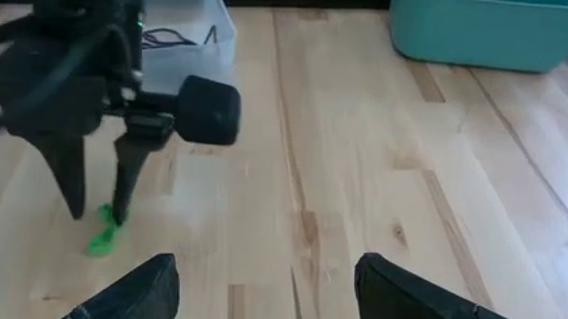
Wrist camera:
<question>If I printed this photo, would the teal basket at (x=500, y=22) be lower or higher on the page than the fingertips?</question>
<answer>Higher</answer>
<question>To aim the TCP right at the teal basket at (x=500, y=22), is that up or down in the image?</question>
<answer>up</answer>
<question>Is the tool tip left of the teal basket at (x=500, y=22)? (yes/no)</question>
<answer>Yes</answer>
